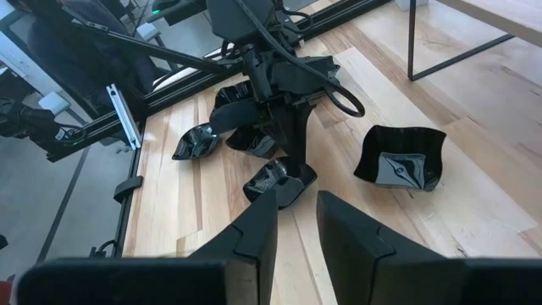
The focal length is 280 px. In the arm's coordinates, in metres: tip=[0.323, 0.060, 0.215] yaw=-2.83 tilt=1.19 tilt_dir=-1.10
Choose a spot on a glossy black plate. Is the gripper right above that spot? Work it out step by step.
Glossy black plate: pixel (401, 155)
Spot straight below the gripper: below the picture
Gap right in the picture ≈ 0.089 m
Gap up in the picture ≈ 0.187 m
Picture right, in the arm's axes = (cos(yaw), sin(yaw)) = (cos(-2.83), sin(-2.83)) = (-0.952, -0.307)
Picture up, in the arm's axes = (-sin(yaw), cos(yaw)) = (0.307, -0.952)
Move = gap right × picture right + gap up × picture up = 0.089 × (-0.952, -0.307) + 0.187 × (0.307, -0.952) = (-0.027, -0.205) m
Goal = tip + move = (0.323, 0.060) + (-0.027, -0.205) = (0.296, -0.145) m
Distance to move = √((-0.027)² + (-0.205)²) = 0.207 m
Lined up (within 0.02 m)? 0.207 ≥ 0.02, so no
